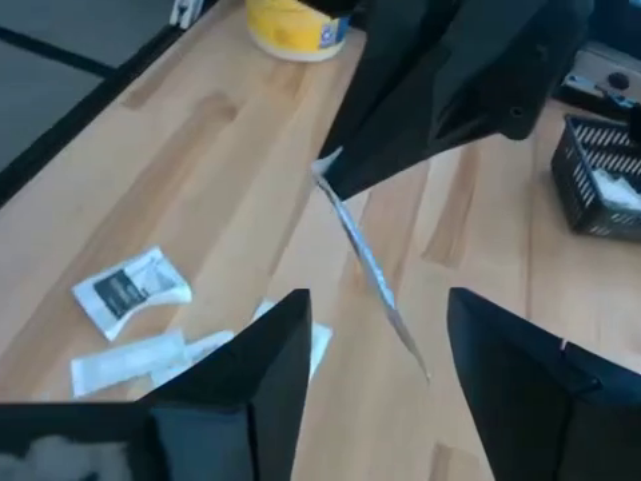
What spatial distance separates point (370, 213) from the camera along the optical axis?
0.35 m

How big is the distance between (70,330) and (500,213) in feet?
1.08

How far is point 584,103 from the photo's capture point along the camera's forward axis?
0.48m

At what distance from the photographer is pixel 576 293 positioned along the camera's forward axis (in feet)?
1.09

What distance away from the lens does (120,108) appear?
372 mm

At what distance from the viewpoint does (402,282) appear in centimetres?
31.7

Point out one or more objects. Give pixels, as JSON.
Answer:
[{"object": "packet", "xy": [371, 273]}]

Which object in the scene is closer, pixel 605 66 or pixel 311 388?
pixel 605 66

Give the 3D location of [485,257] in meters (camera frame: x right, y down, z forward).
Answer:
(0.132, 0.013, 0.341)

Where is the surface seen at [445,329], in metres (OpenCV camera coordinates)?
(0.088, 0.062, 0.300)

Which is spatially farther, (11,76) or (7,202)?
(11,76)

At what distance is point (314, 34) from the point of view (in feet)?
1.39

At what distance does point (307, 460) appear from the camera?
24.2cm

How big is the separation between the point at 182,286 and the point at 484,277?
21.9cm

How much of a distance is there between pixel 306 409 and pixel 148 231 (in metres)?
0.16

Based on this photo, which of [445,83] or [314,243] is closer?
[445,83]

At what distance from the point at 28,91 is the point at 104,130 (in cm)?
141.7

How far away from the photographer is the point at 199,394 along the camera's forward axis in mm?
61
